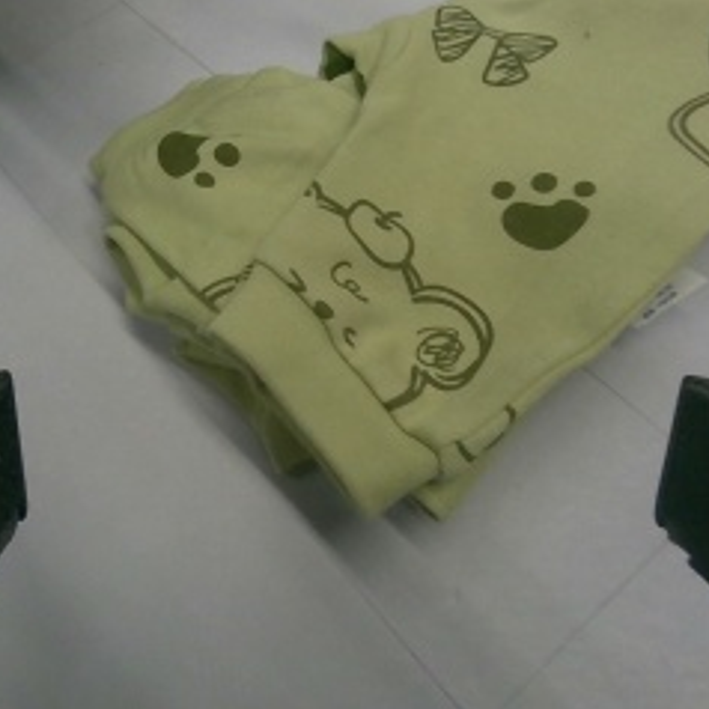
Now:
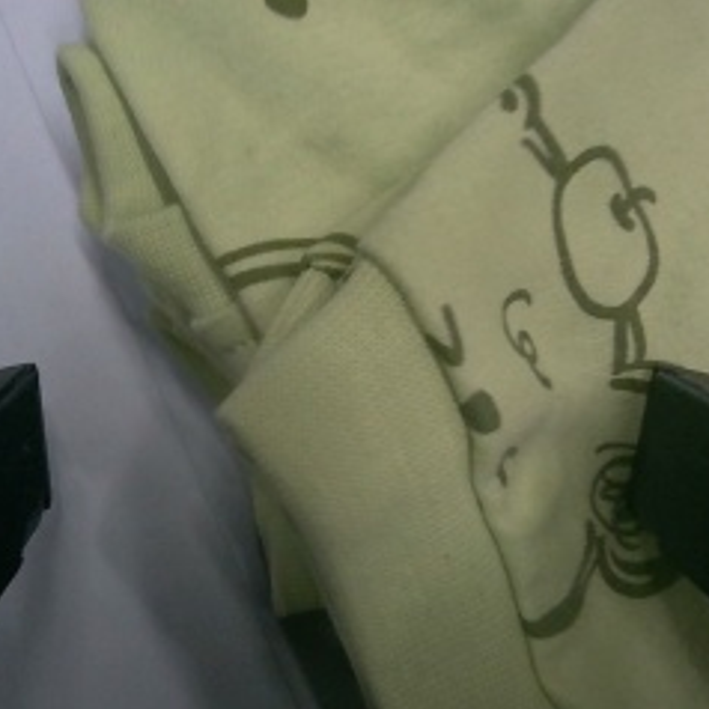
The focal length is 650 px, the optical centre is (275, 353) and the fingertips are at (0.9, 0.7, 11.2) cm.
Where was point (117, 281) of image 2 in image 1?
[151, 341]
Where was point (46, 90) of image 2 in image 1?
[89, 259]
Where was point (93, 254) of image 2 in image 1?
[137, 332]
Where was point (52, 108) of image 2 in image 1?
[97, 267]
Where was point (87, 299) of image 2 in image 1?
[137, 356]
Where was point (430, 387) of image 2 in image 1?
[295, 303]
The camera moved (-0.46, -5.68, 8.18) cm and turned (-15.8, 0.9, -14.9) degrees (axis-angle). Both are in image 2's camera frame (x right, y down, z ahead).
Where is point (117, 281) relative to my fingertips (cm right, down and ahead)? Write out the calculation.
Same point in image 1: (151, 341)
Lens distortion: small
Without the rotation = (151, 341) rotated by (15.8, -0.9, 14.9) degrees = (166, 122)
Shift in y = 122 − 281 = -159 px
Pixels from centre = 122 − 353 = -231 px
Depth = (focal length × move down − pixels from centre × move ahead) / shift = (650 × (-5.68) − (-231) × 8.18) / (-159) = (-3692 − (-1889.58)) / (-159) = -1802.42 / (-159) = 11.3 cm
Right of the camera = (x − centre x) × depth / focal length = (117 − 275) × 11.3 / 650 = -2.7 cm
Down from the camera = (y − centre y) × depth / focal length = (281 − 353) × 11.3 / 650 = -1.3 cm
From the fingertips = (right, down, depth) − fingertips = (-2.7, -1.3, 11.3) − (0.9, 0.7, 11.2) = (-3.6, -2.0, 0.1) cm
If I closed now, would that point be between the fingertips? maybe
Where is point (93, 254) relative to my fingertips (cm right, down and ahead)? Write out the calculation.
Same point in image 1: (137, 332)
Lens distortion: small
Without the rotation = (137, 332) rotated by (15.8, -0.9, 14.9) degrees = (153, 109)
Shift in y = 109 − 254 = -145 px
Pixels from centre = 109 − 353 = -244 px
Depth = (focal length × move down − pixels from centre × move ahead) / shift = (650 × (-5.68) − (-244) × 8.18) / (-145) = (-3692 − (-1995.92)) / (-145) = -1696.08 / (-145) = 11.7 cm
Right of the camera = (x − centre x) × depth / focal length = (93 − 275) × 11.7 / 650 = -3.3 cm
Down from the camera = (y − centre y) × depth / focal length = (254 − 353) × 11.7 / 650 = -1.8 cm
From the fingertips = (right, down, depth) − fingertips = (-3.3, -1.8, 11.7) − (0.9, 0.7, 11.2) = (-4.2, -2.5, 0.5) cm
If I closed now, would that point be between the fingertips? no
